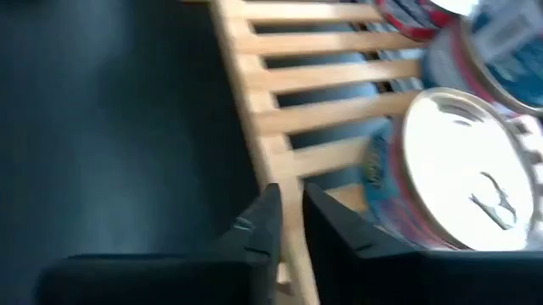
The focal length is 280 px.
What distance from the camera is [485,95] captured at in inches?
6.88

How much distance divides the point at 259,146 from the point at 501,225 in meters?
0.125

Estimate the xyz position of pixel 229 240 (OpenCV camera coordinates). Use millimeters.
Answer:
(-9, 21, 64)

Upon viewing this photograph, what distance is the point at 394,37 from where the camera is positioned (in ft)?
0.709

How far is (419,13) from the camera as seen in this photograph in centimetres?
20.5

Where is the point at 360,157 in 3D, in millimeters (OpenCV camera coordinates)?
(56, 4, 171)

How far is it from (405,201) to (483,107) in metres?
0.078

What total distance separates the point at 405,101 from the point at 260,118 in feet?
0.362

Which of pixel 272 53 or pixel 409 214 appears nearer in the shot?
pixel 409 214

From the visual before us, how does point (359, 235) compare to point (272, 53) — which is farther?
point (272, 53)

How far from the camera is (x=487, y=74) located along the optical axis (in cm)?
16.9

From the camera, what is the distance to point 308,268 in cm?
14.2

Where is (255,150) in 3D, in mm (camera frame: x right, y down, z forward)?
(-8, 0, 162)

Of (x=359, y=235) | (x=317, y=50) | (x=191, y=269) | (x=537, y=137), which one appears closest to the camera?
(x=191, y=269)

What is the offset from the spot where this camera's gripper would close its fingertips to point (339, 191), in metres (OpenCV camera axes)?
(0.030, 0.005, 0.052)

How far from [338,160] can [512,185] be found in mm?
88

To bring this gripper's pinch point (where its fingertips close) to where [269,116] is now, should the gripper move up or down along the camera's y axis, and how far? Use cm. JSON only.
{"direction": "up", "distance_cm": 3.9}

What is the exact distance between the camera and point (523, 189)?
14.3 cm

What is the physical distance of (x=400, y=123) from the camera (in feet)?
0.482

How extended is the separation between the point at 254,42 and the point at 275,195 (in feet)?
0.396

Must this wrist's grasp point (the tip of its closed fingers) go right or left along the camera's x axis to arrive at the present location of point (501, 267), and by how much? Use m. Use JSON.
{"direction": "right", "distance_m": 0.019}

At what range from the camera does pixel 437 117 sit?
5.69 inches

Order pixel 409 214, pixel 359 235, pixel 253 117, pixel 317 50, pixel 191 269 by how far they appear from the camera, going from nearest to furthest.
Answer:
pixel 191 269, pixel 359 235, pixel 409 214, pixel 253 117, pixel 317 50

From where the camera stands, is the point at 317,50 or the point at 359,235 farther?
the point at 317,50

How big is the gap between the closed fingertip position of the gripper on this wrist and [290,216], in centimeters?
4.2

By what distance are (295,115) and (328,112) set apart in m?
0.023

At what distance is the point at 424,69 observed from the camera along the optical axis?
204 millimetres
